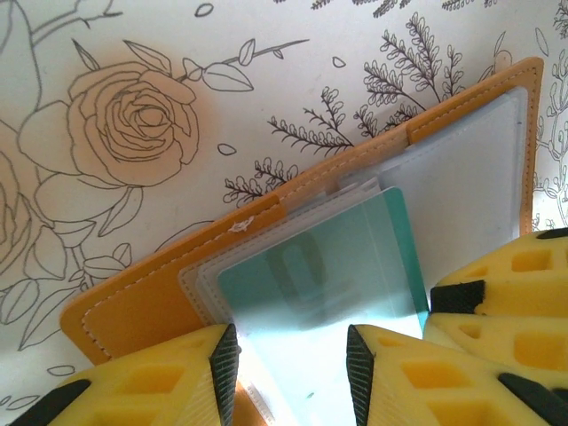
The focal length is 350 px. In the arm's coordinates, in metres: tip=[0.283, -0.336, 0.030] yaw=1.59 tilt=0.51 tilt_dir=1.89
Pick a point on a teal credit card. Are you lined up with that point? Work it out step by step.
Teal credit card: pixel (348, 271)
Where the gripper would land: (285, 330)
Error right in the picture ≈ 0.018 m
Error up in the picture ≈ 0.016 m
Picture right, in the arm's axes = (cos(yaw), sin(yaw)) = (cos(1.59), sin(1.59)) = (-0.019, 1.000)
Picture up, in the arm's axes = (-sin(yaw), cos(yaw)) = (-1.000, -0.019)
Move = error right × picture right + error up × picture up = 0.018 × (-0.019, 1.000) + 0.016 × (-1.000, -0.019) = (-0.016, 0.018) m
New position = tip + move = (0.283, -0.336) + (-0.016, 0.018) = (0.267, -0.318) m
Distance to move = √((-0.016)² + 0.018²) = 0.024 m
Lined up (within 0.02 m)? 0.024 ≥ 0.02, so no
